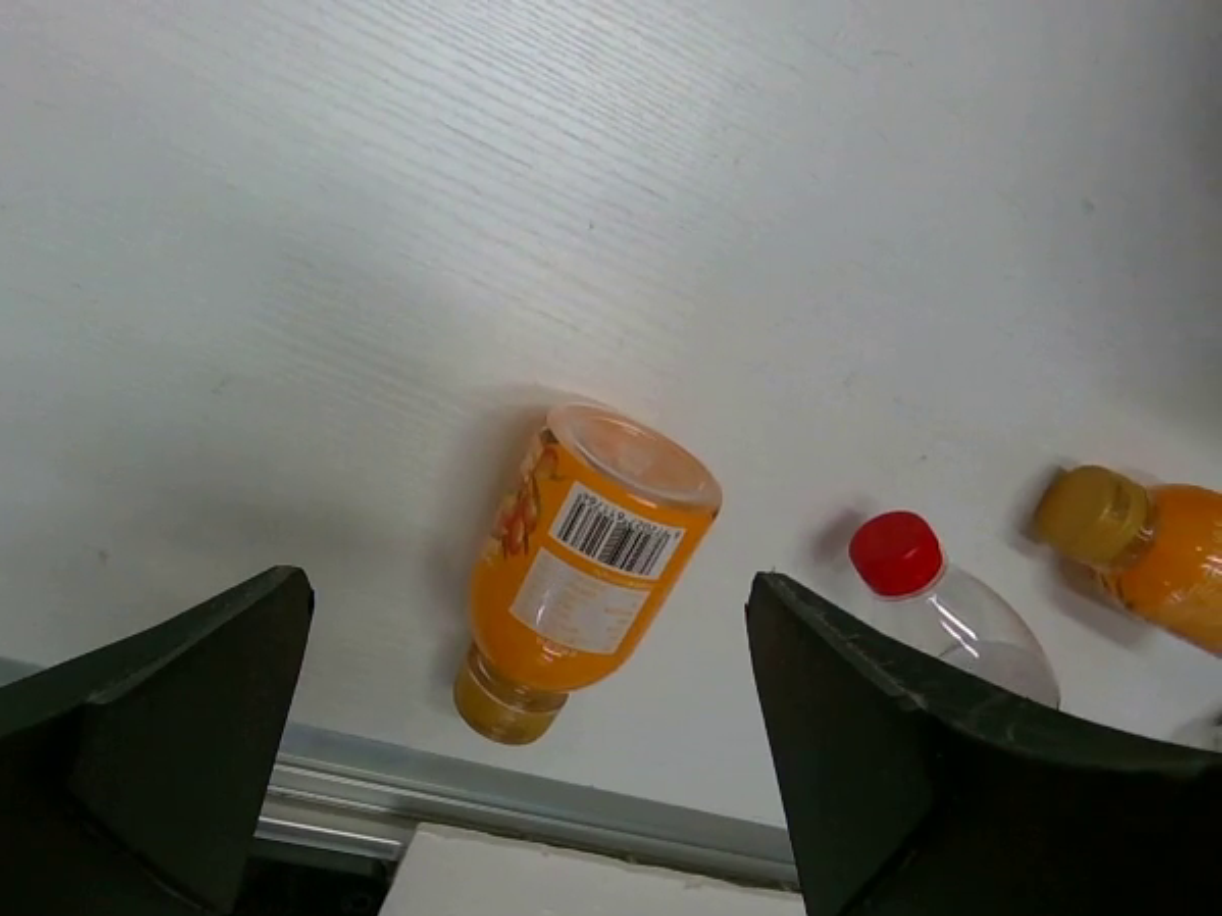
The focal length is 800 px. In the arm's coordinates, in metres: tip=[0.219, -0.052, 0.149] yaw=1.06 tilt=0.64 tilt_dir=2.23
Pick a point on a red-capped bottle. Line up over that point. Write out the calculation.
Red-capped bottle: at (937, 602)
Where the gripper would land: (428, 429)
Gap right in the image ≈ 0.190 m
Gap up in the image ≈ -0.071 m
Image right, in the arm's axes = (cos(yaw), sin(yaw)) = (cos(1.06), sin(1.06)) = (0.489, 0.872)
Image up, in the arm's axes = (-sin(yaw), cos(yaw)) = (-0.872, 0.489)
Move = gap right × image right + gap up × image up = 0.190 × (0.489, 0.872) + (-0.071) × (-0.872, 0.489) = (0.155, 0.131) m
New position = tip + move = (0.219, -0.052) + (0.155, 0.131) = (0.374, 0.079) m
Length of the move = √(0.155² + 0.131²) = 0.203 m
Lined up before the move (within 0.02 m)? 0.203 ≥ 0.02, so no
